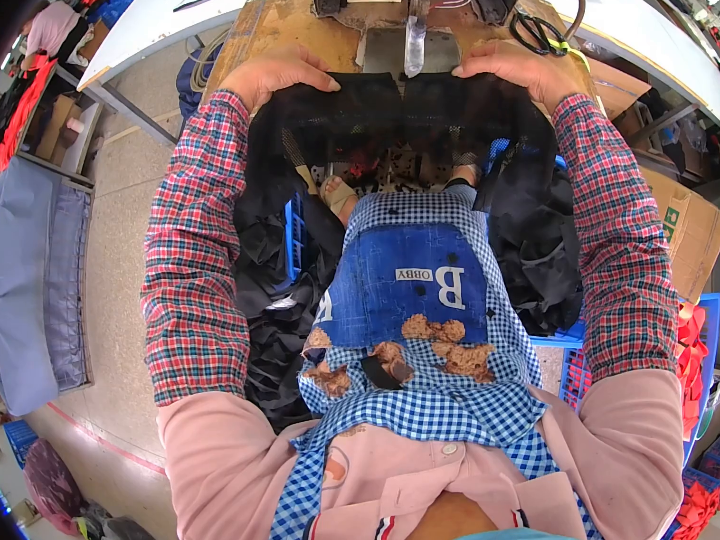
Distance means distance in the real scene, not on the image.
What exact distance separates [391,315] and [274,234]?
49.0cm

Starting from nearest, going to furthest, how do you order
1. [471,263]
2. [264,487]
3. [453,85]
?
[264,487] → [453,85] → [471,263]

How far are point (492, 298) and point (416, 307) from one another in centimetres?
11.9

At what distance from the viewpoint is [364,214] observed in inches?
18.46

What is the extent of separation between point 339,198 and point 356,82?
0.554 metres

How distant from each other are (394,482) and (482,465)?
0.069 meters

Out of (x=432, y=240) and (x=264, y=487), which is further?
(x=432, y=240)

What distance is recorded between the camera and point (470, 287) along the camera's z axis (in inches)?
16.02

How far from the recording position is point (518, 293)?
718 millimetres

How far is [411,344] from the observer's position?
440 millimetres

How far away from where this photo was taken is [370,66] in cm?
30.8

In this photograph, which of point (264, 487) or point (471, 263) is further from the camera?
point (471, 263)

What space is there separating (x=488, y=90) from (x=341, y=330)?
39.8cm

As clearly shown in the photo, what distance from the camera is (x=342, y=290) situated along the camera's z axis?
45.2cm

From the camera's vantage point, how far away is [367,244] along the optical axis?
1.428 ft

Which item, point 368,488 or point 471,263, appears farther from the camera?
point 471,263

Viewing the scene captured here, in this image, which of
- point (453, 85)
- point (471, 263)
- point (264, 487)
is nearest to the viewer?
point (264, 487)

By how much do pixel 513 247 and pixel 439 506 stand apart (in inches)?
28.19

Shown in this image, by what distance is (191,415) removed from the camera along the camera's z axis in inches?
6.65

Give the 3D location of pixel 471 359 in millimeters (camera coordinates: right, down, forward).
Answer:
(156, 127, 381)

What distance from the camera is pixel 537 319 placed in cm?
70.8

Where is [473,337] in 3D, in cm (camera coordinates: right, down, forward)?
(16.9, 10.2, 40.7)

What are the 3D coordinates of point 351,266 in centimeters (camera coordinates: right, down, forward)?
(-1.2, -0.5, 44.3)
